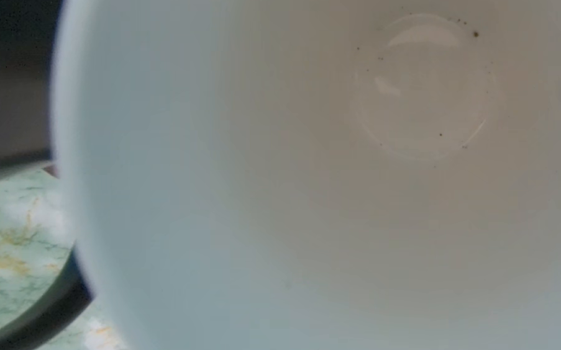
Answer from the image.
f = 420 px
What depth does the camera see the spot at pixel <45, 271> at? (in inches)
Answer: That's 8.6in.
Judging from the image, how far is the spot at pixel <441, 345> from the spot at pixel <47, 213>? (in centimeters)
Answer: They're about 18.1cm apart.
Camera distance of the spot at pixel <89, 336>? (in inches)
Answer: Around 8.6in.
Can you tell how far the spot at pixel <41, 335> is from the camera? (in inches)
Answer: 5.4in from the camera.
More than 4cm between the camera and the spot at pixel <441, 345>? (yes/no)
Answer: yes
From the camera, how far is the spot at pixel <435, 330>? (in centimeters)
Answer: The depth is 7.5cm.
